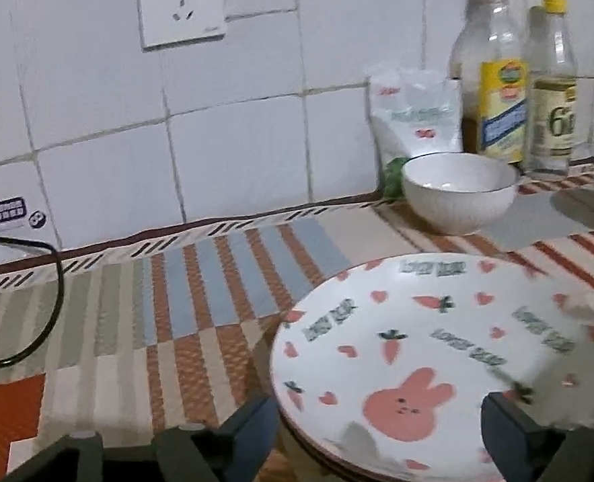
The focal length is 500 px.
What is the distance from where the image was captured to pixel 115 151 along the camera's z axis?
0.518 metres

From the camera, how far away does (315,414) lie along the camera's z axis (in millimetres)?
257

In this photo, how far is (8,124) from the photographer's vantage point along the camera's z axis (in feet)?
1.536

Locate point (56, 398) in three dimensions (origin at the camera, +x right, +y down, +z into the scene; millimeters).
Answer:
(-186, 113, 335)

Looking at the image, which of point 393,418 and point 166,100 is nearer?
point 393,418

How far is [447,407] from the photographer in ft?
0.858

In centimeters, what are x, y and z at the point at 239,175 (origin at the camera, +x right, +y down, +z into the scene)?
(-6.7, -7.6, 57.1)

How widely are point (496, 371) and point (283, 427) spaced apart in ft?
0.444

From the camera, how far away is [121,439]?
0.295 meters

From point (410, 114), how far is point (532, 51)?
0.651 feet

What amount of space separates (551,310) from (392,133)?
0.326 meters

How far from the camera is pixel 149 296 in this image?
0.444 m

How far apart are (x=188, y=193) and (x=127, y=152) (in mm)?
85

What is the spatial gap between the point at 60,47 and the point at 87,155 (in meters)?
0.123

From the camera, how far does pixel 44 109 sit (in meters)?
0.476

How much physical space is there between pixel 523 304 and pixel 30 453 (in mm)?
356

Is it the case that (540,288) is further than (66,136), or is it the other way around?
(66,136)

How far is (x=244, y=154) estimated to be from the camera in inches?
22.15

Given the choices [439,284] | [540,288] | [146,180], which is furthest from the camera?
[146,180]

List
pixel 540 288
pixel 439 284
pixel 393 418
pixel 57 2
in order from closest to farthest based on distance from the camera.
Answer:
1. pixel 393 418
2. pixel 540 288
3. pixel 439 284
4. pixel 57 2

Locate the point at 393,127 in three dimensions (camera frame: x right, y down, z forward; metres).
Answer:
(0.109, -0.134, 0.570)

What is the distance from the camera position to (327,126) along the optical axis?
1.888 feet

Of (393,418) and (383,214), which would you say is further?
(383,214)
